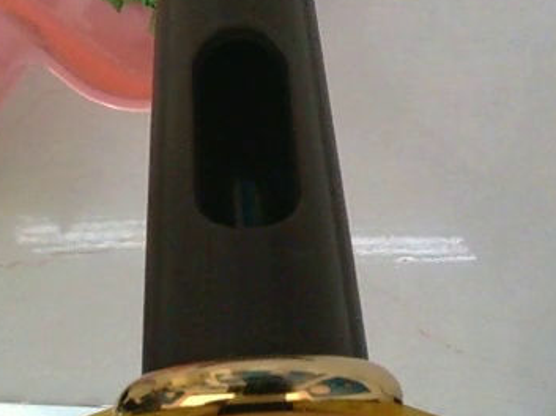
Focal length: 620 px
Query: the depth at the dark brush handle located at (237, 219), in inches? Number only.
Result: 3
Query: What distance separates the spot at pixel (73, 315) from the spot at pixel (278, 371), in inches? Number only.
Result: 9
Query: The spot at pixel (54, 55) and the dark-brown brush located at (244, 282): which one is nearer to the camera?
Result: dark-brown brush located at (244, 282)
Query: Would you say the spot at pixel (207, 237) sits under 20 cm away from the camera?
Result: Yep
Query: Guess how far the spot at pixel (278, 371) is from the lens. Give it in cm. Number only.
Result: 6
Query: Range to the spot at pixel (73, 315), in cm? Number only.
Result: 27
